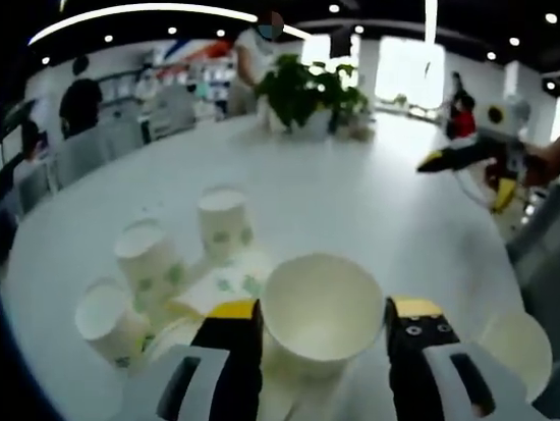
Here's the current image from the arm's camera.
Input: How much distance separates the camera from the spot at pixel column 436, row 267?
Output: Roughly 21.1 centimeters from the viewpoint.
Input: Tell me whether the spot at pixel column 385, row 178 is closer to the camera than the spot at pixel column 356, row 377.
Output: Nope
Input: Tell me the distance from the viewpoint to the spot at pixel column 137, row 162.
Output: 60.2 centimeters, roughly.
Input: Which lies at a shorter distance from the camera: the spot at pixel column 412, row 330 or the spot at pixel column 282, row 269?
Output: the spot at pixel column 412, row 330
Input: I'd like to know the distance between the spot at pixel column 282, row 269 and the spot at pixel column 412, row 330.
Output: They're about 7.8 centimeters apart.
Input: How far back from the lens is the spot at pixel column 314, row 285?
Output: The spot at pixel column 314, row 285 sits about 11.8 centimeters away.
Input: Any idea how far the spot at pixel column 385, row 178 is from the spot at pixel column 137, row 162?
Output: Around 73.6 centimeters.
Input: Measure how far the spot at pixel column 314, row 285 and the spot at pixel column 436, row 267 are from each other.
Output: It comes to 19.6 centimeters.
